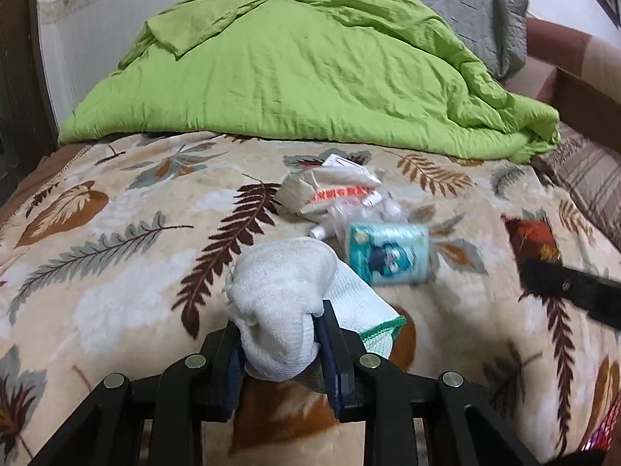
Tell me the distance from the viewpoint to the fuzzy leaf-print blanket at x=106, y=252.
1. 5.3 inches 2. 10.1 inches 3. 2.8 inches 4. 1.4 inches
2. 10.1 inches
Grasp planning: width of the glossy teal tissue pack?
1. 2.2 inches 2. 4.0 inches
1. 2.2 inches
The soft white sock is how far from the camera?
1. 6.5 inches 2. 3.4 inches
2. 3.4 inches
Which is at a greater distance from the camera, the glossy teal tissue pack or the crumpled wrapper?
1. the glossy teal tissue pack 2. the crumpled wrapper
2. the crumpled wrapper
